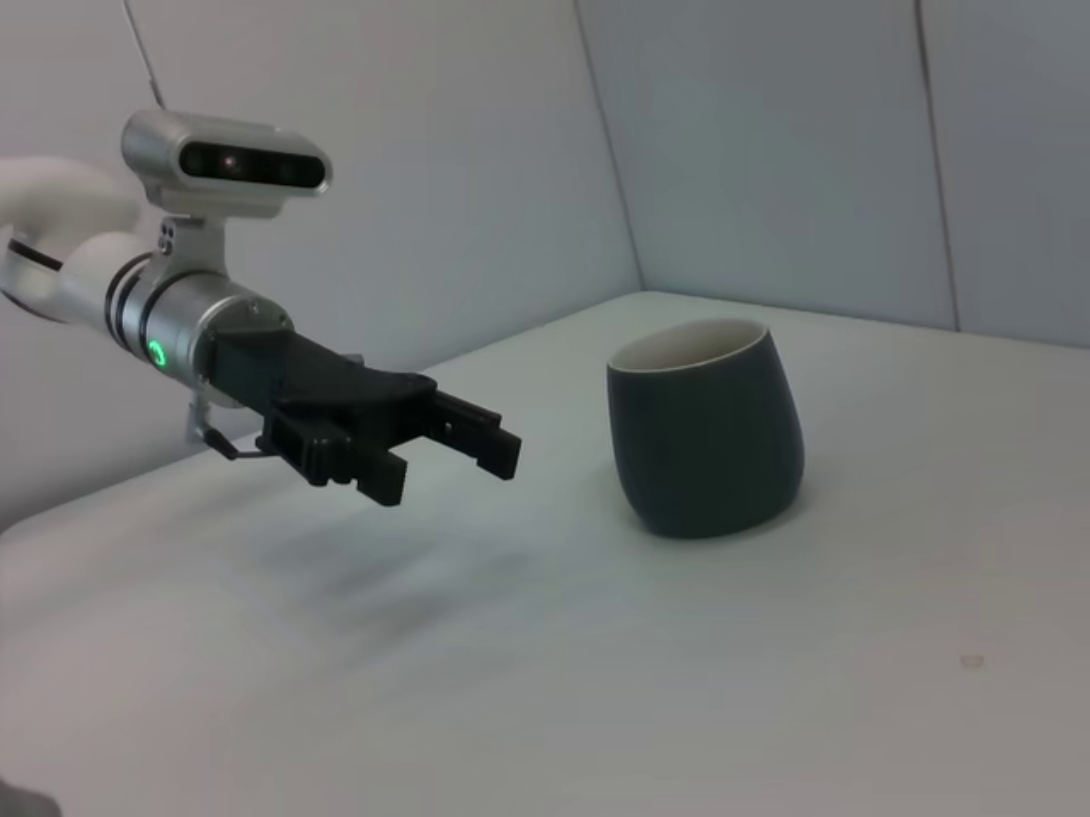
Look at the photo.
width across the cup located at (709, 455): 9.1 cm
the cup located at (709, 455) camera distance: 48.1 cm
